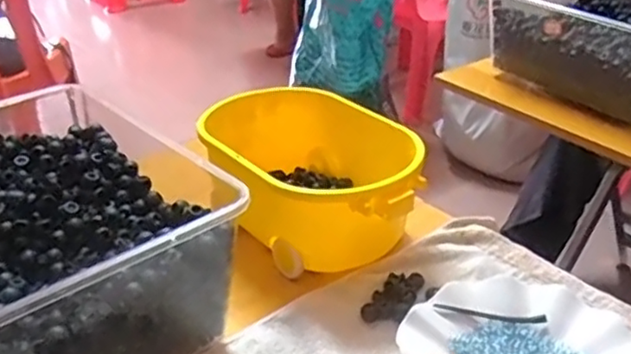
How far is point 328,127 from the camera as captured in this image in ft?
2.38

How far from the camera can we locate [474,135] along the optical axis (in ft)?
5.45

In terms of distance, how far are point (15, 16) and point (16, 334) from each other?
124.9 cm

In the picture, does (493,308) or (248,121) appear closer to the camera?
(493,308)

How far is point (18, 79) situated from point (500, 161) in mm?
1187

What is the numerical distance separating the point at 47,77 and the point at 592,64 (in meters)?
1.22

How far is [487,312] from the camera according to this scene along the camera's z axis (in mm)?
542

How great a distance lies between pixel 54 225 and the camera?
0.53 metres

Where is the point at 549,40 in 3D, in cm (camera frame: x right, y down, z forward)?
(33.0, -19.3, 92.2)

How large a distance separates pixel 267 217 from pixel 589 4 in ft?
2.53

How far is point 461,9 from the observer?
1.58 metres

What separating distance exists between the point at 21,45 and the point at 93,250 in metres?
1.18

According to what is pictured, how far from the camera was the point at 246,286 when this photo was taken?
60.6cm

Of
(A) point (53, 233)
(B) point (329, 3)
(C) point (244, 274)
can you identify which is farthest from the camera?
(B) point (329, 3)

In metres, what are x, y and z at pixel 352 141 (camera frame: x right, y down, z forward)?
(0.041, -0.040, 0.727)

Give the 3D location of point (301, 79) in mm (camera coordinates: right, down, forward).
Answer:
(-40, -278, 1854)

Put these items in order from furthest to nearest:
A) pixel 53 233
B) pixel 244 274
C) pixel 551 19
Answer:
1. pixel 551 19
2. pixel 244 274
3. pixel 53 233

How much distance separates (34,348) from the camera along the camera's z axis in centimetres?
41.1

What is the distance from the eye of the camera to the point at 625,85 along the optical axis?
0.91 m

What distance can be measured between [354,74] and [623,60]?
885 millimetres

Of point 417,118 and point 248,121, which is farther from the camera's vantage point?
point 417,118

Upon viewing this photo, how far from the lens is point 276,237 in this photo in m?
0.60
